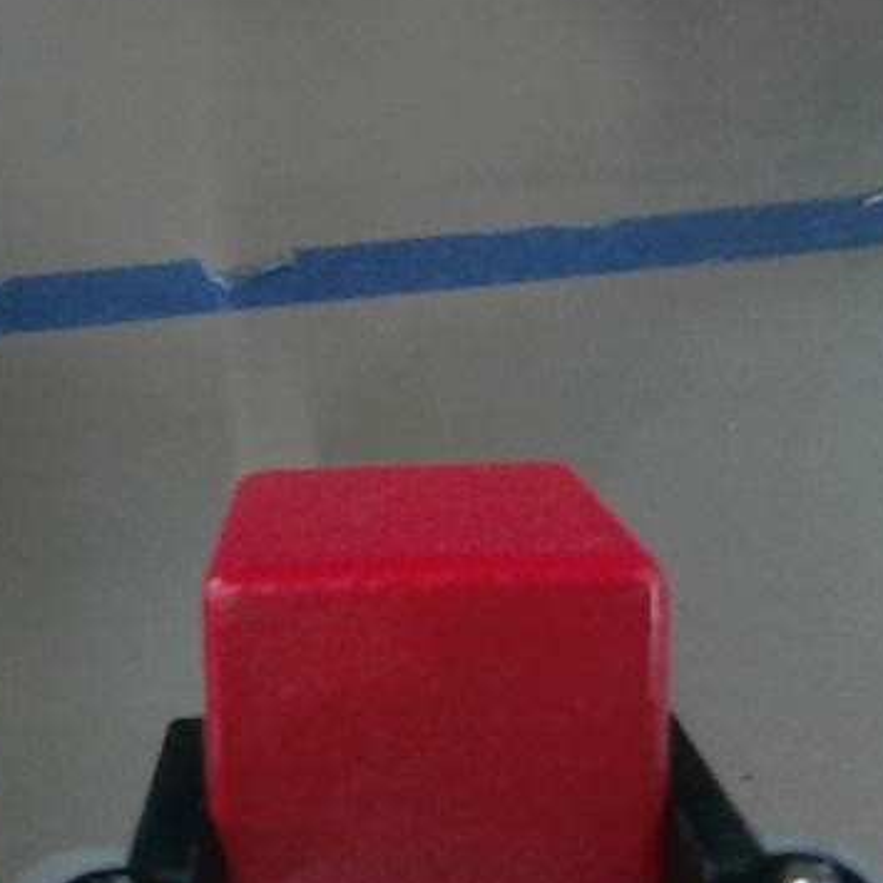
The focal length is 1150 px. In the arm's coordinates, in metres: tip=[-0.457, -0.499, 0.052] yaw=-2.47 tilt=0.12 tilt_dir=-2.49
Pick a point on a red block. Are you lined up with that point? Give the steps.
Red block: pixel (436, 707)
Where the gripper would land: (417, 776)
Error right in the image ~ -0.003 m
Error up in the image ~ 0.024 m
Image right, in the arm's axes = (cos(yaw), sin(yaw)) = (cos(-2.47), sin(-2.47)) = (-0.783, -0.622)
Image up, in the arm's axes = (-sin(yaw), cos(yaw)) = (0.622, -0.783)
Move = error right * image right + error up * image up = -0.003 * (-0.783, -0.622) + 0.024 * (0.622, -0.783) = (0.017, -0.017) m
New position = tip + move = (-0.457, -0.499) + (0.017, -0.017) = (-0.440, -0.516) m
Length of the move = sqrt(0.017**2 + (-0.017)**2) = 0.024 m
Lined up (within 0.02 m)? 0.024 >= 0.02, so no
